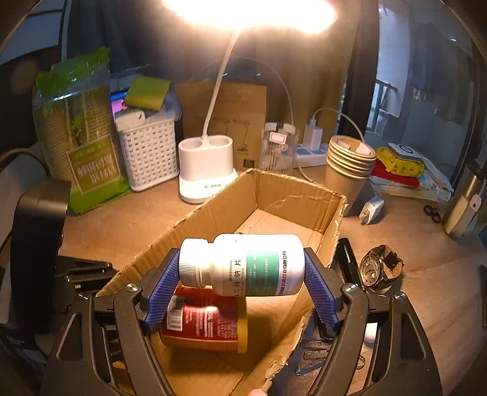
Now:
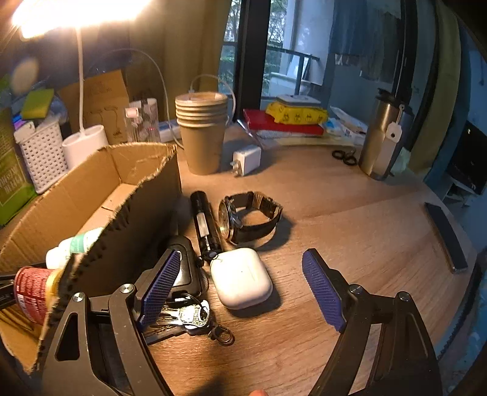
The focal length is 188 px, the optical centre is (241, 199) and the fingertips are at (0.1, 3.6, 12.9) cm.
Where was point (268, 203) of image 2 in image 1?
[393, 257]
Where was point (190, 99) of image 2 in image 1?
[346, 147]
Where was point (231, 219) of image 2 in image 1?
[381, 272]
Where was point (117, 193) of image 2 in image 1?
[257, 220]
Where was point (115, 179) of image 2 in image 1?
[252, 205]
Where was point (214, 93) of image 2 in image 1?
[358, 141]
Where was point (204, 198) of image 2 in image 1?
[348, 245]
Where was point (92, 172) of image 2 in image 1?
[237, 195]
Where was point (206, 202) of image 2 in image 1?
[350, 249]
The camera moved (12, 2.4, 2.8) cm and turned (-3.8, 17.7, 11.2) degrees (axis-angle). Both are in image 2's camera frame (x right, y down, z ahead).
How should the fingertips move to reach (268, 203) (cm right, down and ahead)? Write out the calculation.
Same point in image 1: (393, 257)
Lens distortion: too large to triangulate
Estimated depth ≈ 21.2 cm
Right of the camera ≈ 3.2 cm
Down from the camera ≈ 0.5 cm
From the fingertips = (right, down, depth) - fingertips = (3.2, 0.5, 21.2) - (0.1, 3.6, 12.9) = (3.1, -3.1, 8.3) cm
Is that point where the fingertips would close? no
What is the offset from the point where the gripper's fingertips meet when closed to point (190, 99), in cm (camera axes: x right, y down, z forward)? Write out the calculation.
Same point in image 1: (346, 147)
Lens distortion: too large to triangulate
Estimated depth ≈ 23.9 cm
Right of the camera ≈ -7.3 cm
Down from the camera ≈ -14.4 cm
From the fingertips = (right, down, depth) - fingertips = (-7.3, -14.4, 23.9) - (0.1, 3.6, 12.9) = (-7.4, -18.0, 11.0) cm
Is that point where the fingertips would close? no
